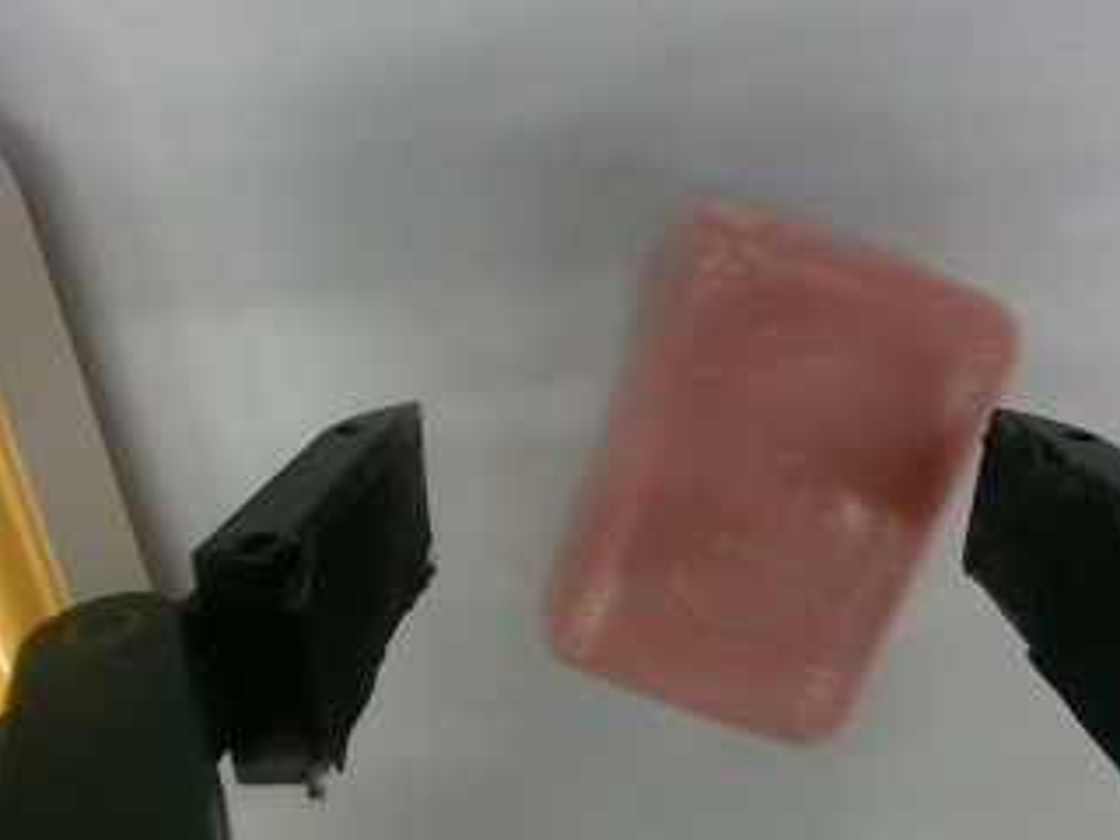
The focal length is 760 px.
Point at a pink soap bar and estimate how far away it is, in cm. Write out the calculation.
Pixel: (785, 463)
Edge pixels: (689, 707), (860, 245)
Span in pixels = √((860 - 689)² + (707 - 245)²) = 493 px
Actual span ≈ 7.7 cm
Distance = focal length × actual span / span in pixels = 760 × 7.7 / 493 = 11.9 cm
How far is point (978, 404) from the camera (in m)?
0.110
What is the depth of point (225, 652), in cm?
6.6
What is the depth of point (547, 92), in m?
0.129
